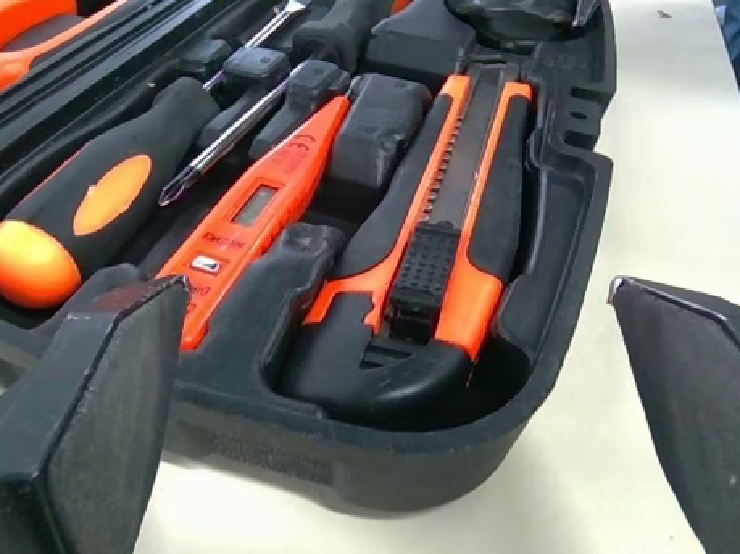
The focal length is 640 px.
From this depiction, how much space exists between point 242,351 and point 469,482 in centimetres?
4.8

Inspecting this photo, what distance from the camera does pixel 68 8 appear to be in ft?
0.768

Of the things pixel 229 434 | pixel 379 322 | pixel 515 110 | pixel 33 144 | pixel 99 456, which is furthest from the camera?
pixel 515 110

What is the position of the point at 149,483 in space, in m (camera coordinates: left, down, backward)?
(0.029, 0.027, -0.083)

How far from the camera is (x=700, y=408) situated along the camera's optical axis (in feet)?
0.264

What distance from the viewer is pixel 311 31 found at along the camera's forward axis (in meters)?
0.216

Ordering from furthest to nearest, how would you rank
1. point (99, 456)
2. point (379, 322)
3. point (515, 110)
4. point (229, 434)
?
point (515, 110) > point (379, 322) > point (229, 434) > point (99, 456)

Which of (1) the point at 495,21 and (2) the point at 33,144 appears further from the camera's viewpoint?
(1) the point at 495,21

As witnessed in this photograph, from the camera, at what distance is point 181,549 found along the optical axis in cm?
11.1

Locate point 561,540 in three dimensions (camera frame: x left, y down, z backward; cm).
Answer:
(-3.5, 4.9, -11.9)

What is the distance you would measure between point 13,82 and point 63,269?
69 millimetres

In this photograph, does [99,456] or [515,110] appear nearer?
[99,456]

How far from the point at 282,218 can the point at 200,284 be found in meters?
0.029

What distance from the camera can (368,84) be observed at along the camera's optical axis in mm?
195

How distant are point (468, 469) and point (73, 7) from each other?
0.743ft

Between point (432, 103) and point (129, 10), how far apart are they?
110 millimetres

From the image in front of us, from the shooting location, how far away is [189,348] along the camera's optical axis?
0.121 meters

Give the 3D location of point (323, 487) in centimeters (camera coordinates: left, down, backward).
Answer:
(0.9, 4.0, -12.2)

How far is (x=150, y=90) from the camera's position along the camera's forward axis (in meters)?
0.190

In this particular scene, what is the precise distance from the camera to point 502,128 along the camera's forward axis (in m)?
0.185

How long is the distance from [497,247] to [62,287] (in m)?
0.097

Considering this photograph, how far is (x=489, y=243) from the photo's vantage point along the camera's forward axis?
5.81 inches
